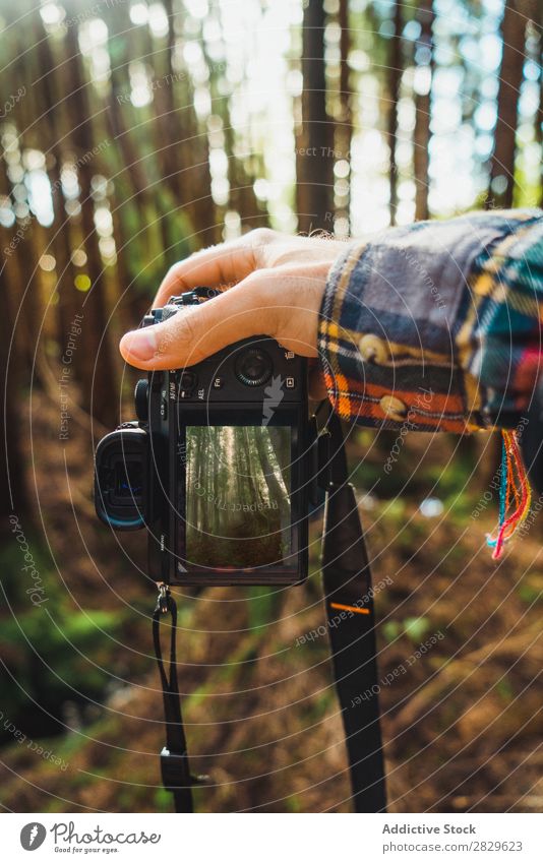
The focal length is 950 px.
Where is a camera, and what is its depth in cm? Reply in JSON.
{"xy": [215, 465], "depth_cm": 40.6}
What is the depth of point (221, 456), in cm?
40.9
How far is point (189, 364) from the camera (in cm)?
40.3
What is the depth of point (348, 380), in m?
0.377
